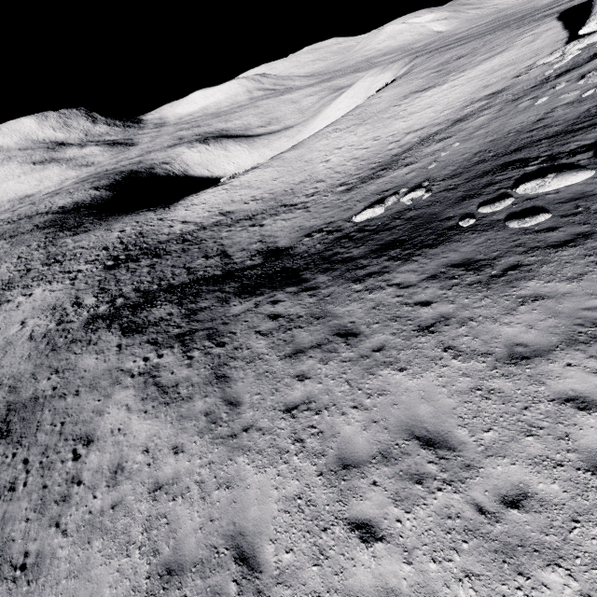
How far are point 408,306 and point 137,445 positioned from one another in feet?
31.7

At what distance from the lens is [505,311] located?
23.2ft

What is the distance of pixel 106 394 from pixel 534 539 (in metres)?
15.1

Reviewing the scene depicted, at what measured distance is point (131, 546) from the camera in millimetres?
6953

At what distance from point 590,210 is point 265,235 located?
2111cm

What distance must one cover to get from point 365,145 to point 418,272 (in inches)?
1201

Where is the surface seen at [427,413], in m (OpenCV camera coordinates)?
(2.63, 2.35, 6.08)

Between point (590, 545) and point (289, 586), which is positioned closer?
point (590, 545)

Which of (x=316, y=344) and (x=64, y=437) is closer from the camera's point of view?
(x=316, y=344)

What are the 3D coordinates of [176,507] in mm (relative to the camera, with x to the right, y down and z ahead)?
(-2936, 5051, 7199)

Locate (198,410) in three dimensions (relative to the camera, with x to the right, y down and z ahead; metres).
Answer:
(-3.26, 3.66, 9.72)

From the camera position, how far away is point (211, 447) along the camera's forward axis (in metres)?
8.19

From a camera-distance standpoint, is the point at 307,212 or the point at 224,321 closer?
the point at 224,321

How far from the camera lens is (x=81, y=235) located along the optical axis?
47656 millimetres

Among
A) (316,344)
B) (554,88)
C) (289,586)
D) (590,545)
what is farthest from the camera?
(554,88)

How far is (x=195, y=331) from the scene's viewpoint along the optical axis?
48.8ft

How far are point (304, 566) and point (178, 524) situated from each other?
3378 millimetres

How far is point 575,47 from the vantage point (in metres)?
22.6

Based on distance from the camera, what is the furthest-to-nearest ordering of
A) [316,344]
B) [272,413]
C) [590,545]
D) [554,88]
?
[554,88], [316,344], [272,413], [590,545]

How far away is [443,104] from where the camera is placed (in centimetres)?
3119

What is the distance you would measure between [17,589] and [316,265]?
14.3 metres

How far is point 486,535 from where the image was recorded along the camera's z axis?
14.2 ft

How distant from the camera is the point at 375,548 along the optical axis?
15.9 feet
